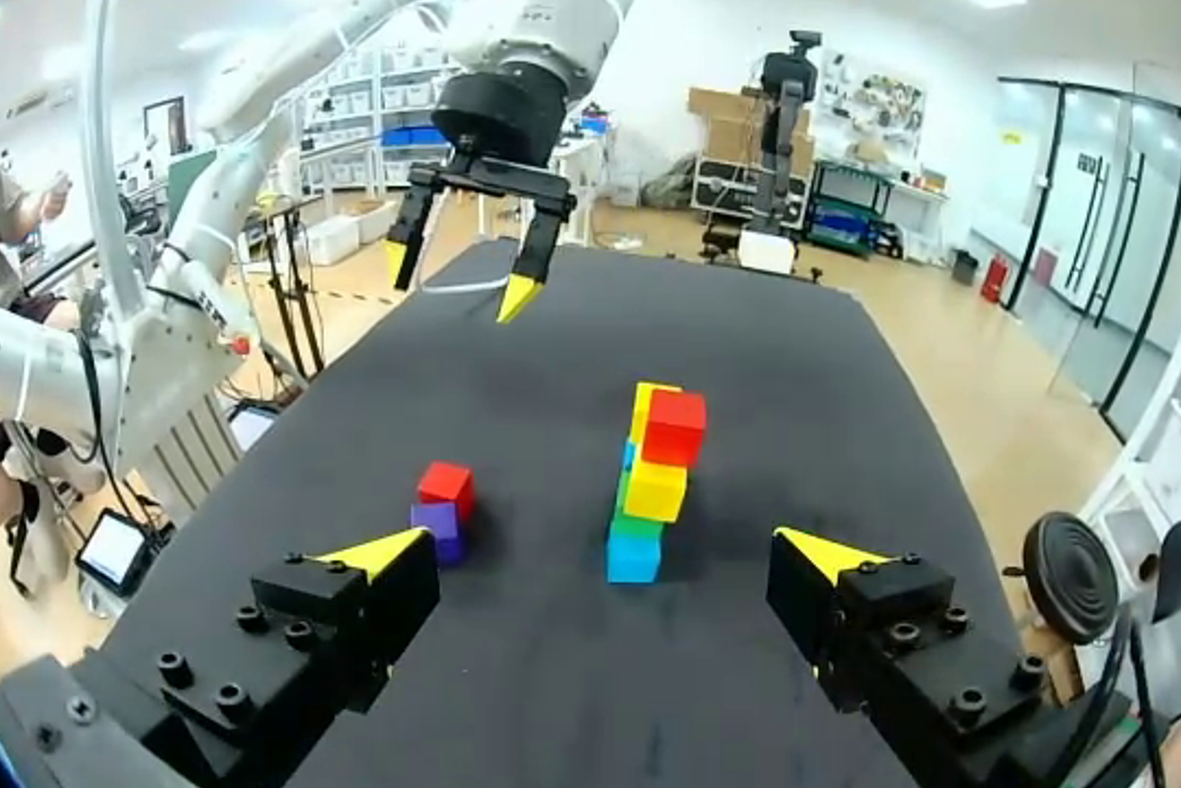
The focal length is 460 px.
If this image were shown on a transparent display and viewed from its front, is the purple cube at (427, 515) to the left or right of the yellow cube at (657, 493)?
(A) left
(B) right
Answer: A
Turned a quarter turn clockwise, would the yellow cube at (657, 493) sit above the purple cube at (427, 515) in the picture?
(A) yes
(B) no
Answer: B
